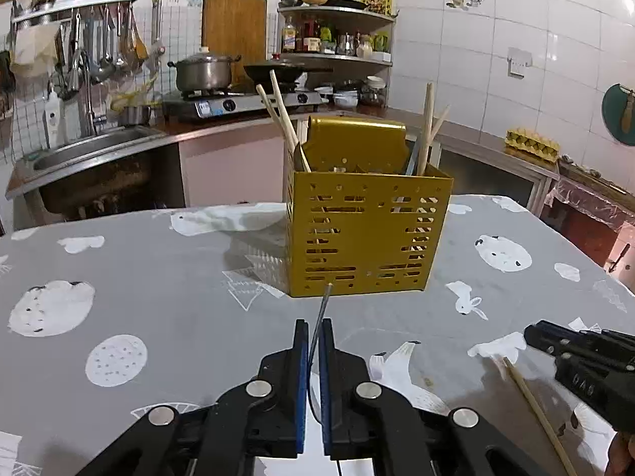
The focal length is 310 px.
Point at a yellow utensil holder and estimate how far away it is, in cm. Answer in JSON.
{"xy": [367, 226], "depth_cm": 28.1}
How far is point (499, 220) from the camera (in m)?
0.50
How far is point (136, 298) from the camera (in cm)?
28.3
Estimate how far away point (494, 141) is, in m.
1.29
